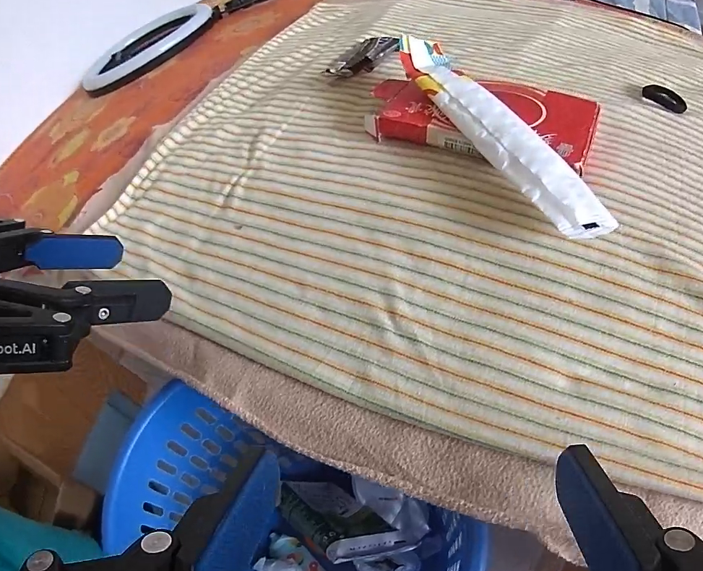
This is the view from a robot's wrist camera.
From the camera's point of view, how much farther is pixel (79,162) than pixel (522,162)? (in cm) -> Roughly 23.0 cm.
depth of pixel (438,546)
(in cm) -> Roughly 36.4 cm.
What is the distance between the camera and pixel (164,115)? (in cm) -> Roughly 44.0 cm.
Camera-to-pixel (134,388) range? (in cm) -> Roughly 61.2 cm.
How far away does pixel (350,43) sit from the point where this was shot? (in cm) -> Roughly 39.2 cm.
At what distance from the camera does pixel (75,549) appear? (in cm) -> Roughly 35.7 cm.
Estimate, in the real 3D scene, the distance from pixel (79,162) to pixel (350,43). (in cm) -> Roughly 33.5 cm.
